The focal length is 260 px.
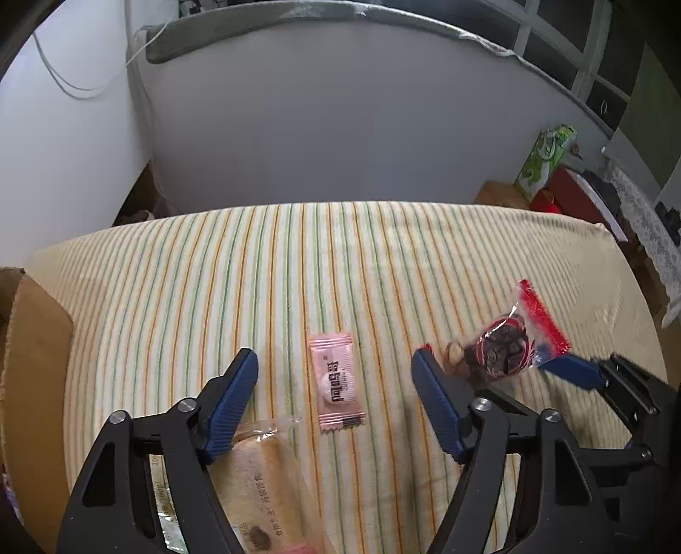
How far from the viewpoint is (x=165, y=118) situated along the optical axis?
1.302 feet

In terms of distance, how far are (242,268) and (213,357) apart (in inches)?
2.22

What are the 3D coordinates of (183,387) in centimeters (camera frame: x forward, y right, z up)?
(11.1, -7.8, -5.3)

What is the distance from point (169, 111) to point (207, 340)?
1.833ft

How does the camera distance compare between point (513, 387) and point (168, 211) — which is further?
point (168, 211)

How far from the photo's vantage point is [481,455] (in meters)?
0.05

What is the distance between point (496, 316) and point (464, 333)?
0.03 metres

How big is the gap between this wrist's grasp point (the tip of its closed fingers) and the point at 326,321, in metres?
0.02

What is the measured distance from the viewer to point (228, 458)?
2.88 inches

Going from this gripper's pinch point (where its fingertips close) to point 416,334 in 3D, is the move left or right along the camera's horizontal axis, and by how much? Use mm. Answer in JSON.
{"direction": "right", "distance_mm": 45}

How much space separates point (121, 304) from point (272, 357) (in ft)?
0.37

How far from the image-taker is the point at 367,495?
3.61 inches

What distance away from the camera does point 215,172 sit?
1.835 feet

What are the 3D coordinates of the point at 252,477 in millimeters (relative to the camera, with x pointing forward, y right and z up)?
(72, -30, -70)

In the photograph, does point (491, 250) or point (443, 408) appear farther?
point (491, 250)

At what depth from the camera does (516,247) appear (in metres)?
0.19

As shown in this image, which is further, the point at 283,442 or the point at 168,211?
the point at 168,211

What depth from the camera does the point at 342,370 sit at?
0.12 meters

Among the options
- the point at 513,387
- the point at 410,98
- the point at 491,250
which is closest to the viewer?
the point at 513,387

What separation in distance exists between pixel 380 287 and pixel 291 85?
1.631ft

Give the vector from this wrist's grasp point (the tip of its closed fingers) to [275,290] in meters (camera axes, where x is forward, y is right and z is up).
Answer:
(0.015, -0.034, 0.030)

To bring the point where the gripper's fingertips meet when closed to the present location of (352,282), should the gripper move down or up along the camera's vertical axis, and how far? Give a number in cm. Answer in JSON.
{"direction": "up", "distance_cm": 3.5}

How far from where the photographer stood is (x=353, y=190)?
2.273 ft

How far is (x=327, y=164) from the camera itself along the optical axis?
0.61m

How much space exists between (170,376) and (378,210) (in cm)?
17.3

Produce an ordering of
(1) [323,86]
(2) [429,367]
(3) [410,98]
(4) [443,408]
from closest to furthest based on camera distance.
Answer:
(4) [443,408]
(2) [429,367]
(1) [323,86]
(3) [410,98]

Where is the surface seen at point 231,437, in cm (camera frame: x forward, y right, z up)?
(7.7, -3.7, -5.5)
